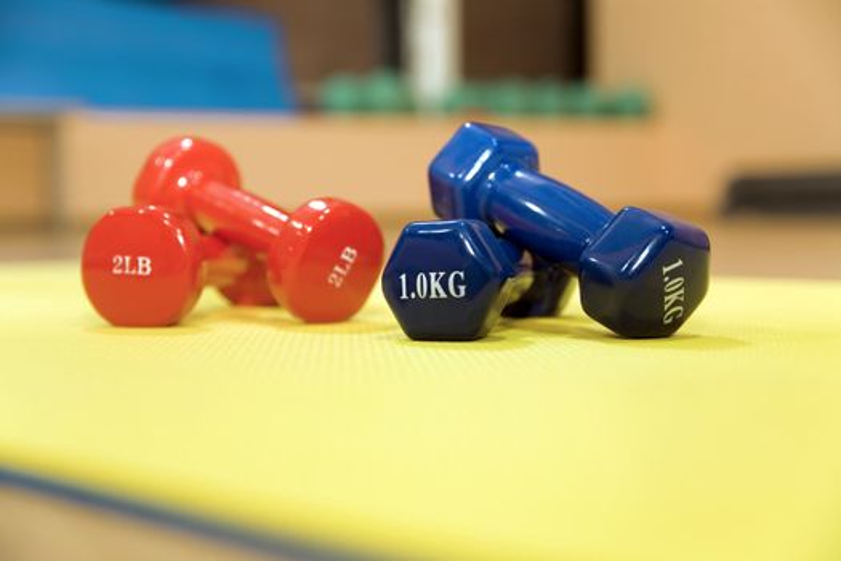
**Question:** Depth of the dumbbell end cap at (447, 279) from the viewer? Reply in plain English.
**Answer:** The dumbbell end cap at (447, 279) lies at roughly 930mm from the camera.

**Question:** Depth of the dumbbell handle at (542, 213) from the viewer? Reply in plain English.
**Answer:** The dumbbell handle at (542, 213) lies at roughly 984mm from the camera.

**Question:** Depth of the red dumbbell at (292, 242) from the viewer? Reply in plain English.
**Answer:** The red dumbbell at (292, 242) lies at roughly 998mm from the camera.

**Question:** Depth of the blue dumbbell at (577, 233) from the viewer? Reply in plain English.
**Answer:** The blue dumbbell at (577, 233) lies at roughly 970mm from the camera.

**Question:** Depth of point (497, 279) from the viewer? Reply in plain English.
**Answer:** Point (497, 279) lies at roughly 933mm from the camera.

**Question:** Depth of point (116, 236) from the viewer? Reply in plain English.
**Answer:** Point (116, 236) lies at roughly 1000mm from the camera.

